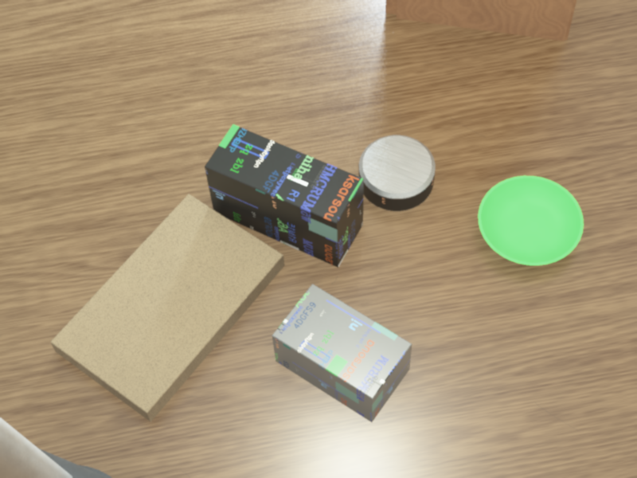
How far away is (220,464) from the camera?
116.3cm

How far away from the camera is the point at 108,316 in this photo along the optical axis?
1.221 metres

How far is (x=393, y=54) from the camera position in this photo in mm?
1417

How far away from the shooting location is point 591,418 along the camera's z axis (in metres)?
1.176

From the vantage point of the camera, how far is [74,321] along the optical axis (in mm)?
1219

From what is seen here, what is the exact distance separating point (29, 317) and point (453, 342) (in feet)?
1.487

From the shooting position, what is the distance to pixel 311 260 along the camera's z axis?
1.277 meters

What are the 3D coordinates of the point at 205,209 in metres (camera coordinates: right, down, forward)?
(-0.124, -0.032, 1.283)

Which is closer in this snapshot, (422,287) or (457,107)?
(422,287)

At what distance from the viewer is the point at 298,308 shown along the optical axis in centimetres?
117.6

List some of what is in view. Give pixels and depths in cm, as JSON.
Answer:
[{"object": "bowl", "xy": [530, 220], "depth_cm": 129.0}, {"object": "can", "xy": [396, 173], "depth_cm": 128.9}]

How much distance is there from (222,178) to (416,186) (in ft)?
0.706

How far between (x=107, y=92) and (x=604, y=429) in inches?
27.32

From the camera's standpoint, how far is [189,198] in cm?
129.1

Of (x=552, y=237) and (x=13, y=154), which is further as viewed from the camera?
(x=13, y=154)

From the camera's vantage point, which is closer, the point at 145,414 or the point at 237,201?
the point at 145,414

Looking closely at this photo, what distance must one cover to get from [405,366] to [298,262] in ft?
0.582

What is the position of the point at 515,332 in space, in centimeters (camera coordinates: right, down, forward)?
(20.7, 9.8, 122.6)
